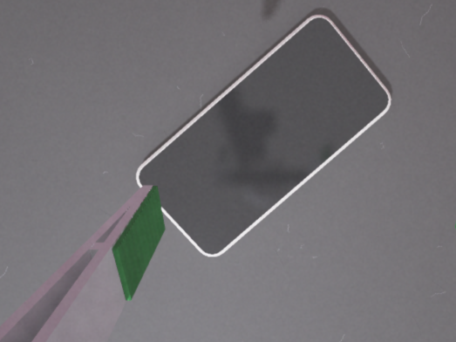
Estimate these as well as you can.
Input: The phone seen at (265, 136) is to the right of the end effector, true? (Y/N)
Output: N.
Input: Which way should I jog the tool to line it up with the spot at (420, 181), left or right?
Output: My answer: right.
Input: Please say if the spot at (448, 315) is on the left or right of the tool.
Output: Right, judging by the image.
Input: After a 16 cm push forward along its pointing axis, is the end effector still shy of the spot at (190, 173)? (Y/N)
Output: N.
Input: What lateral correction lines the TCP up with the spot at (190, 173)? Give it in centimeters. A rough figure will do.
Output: 6 cm to the left, roughly.
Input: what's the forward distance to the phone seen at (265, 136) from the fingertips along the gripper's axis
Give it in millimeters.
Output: 100 mm forward.
